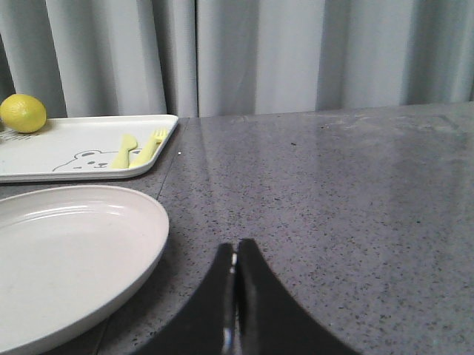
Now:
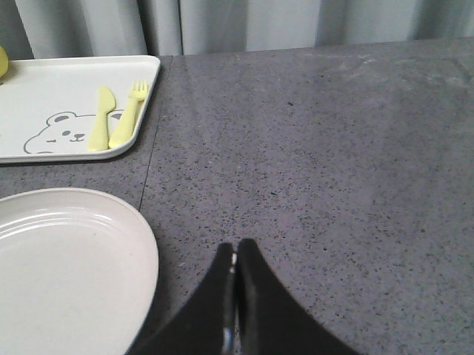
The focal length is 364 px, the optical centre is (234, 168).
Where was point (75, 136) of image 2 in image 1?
[99, 164]
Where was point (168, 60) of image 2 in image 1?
[185, 120]
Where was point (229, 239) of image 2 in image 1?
[235, 230]
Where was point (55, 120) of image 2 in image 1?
[82, 155]
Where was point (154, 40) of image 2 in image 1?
[174, 107]
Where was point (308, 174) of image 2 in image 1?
[309, 186]
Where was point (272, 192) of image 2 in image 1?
[275, 198]
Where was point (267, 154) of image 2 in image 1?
[272, 175]
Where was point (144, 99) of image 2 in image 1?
[161, 141]
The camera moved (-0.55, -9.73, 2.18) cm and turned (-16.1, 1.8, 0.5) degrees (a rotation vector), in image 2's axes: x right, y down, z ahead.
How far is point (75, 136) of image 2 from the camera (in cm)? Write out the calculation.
Same point in image 1: (99, 164)
Lens distortion: small
Corrected for the turn = (99, 164) rotated by (16.1, -1.8, -0.5) degrees = (79, 59)
Shift in y = 59 − 136 = -77 px
Pixels from centre = 59 − 168 = -109 px
Depth = (focal length × move down − pixels from centre × move ahead) / shift = (364 × (-9.73) − (-109) × 2.18) / (-77) = (-3541.72 − (-237.62)) / (-77) = -3304.1 / (-77) = 42.9 cm
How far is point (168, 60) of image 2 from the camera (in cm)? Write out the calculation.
Same point in image 1: (185, 120)
Lens distortion: small
Corrected for the turn = (185, 120) rotated by (16.1, -1.8, -0.5) degrees = (168, 9)
Shift in y = 9 − 60 = -51 px
Pixels from centre = 9 − 168 = -159 px
Depth = (focal length × move down − pixels from centre × move ahead) / shift = (364 × (-9.73) − (-159) × 2.18) / (-51) = (-3541.72 − (-346.62)) / (-51) = -3195.1 / (-51) = 62.6 cm
